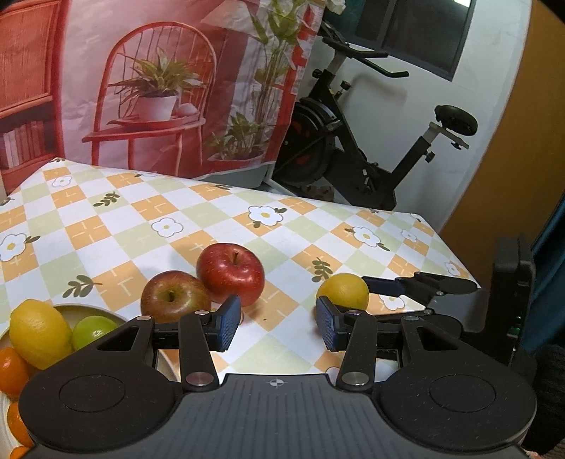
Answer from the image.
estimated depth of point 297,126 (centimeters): 131
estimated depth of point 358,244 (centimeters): 42
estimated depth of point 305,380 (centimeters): 6
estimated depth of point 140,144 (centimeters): 74
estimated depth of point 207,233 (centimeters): 35
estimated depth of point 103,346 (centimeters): 7
